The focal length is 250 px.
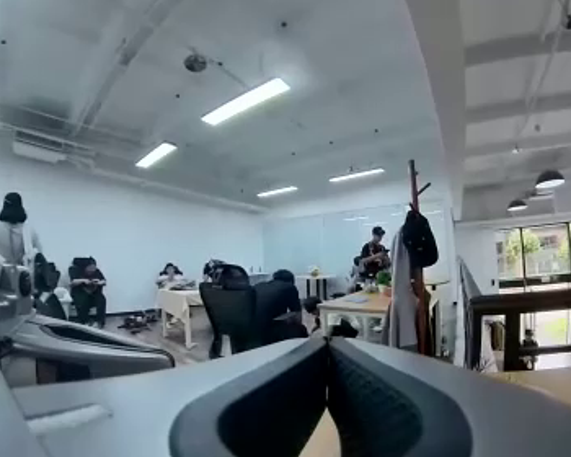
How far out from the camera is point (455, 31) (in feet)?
2.352

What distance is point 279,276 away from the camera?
2.335 metres

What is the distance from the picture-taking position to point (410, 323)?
1049 millimetres

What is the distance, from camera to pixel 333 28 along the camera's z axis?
2126mm

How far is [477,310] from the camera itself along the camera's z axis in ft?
2.459

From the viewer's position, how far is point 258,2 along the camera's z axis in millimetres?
1864

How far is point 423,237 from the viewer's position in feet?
3.271

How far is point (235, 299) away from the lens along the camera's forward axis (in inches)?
65.77
